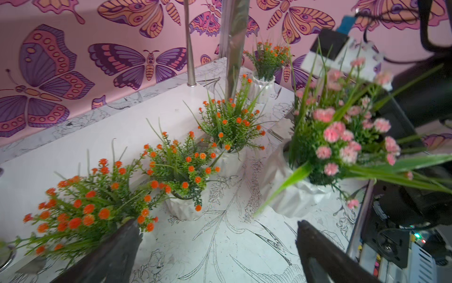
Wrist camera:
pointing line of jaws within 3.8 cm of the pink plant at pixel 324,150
no
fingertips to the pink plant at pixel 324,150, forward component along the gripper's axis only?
5.5 cm
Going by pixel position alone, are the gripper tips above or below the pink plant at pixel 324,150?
below
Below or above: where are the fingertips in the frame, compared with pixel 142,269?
above
